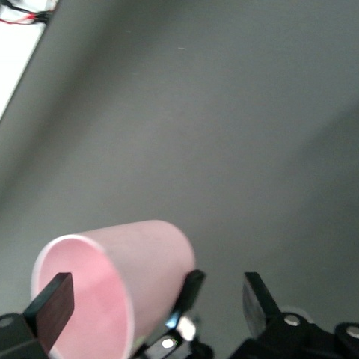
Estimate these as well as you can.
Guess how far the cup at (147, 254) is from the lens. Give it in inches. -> around 8.0 in
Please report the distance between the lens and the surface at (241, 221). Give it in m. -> around 0.579 m
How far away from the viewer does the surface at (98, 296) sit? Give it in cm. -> around 22.5 cm
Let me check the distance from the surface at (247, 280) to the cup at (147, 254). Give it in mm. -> around 85 mm
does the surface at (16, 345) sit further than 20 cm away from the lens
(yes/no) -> no
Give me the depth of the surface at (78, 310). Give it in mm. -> around 212 mm
